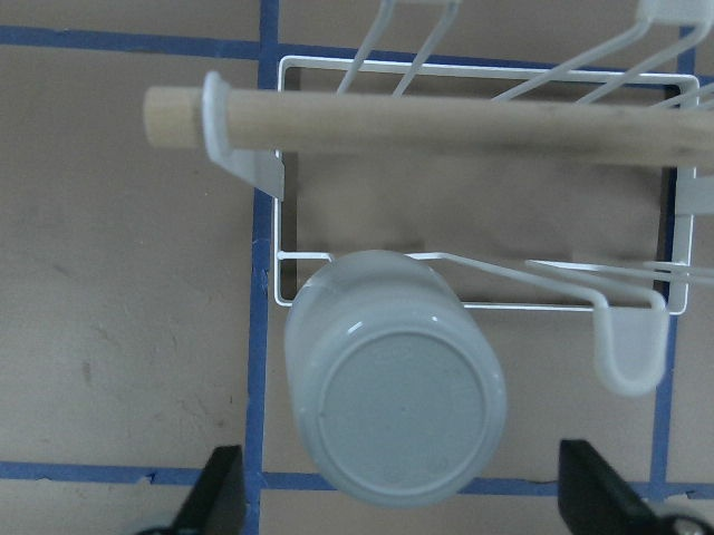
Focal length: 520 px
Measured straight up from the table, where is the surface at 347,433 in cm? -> approximately 15.7 centimeters
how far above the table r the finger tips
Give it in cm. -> approximately 13.2 centimeters
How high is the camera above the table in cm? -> approximately 28.7 centimeters
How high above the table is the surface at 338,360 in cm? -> approximately 15.7 centimeters
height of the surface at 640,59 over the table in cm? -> approximately 0.0 centimeters
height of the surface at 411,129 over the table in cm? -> approximately 17.4 centimeters
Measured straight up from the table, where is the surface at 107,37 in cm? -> approximately 0.0 centimeters
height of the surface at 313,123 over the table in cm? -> approximately 17.3 centimeters
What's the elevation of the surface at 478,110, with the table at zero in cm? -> approximately 17.4 centimeters
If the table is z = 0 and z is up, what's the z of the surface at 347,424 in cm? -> approximately 15.7 centimeters
